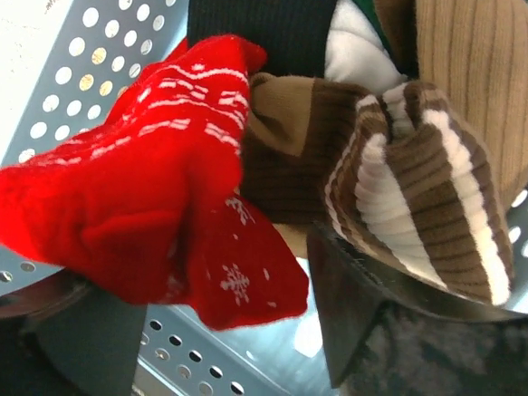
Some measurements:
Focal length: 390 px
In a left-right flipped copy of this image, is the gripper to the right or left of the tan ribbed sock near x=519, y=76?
Right.
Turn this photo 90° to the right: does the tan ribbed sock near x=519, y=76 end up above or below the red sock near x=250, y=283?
Below.
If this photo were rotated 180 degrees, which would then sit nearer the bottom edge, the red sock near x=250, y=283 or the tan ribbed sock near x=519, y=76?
The tan ribbed sock.
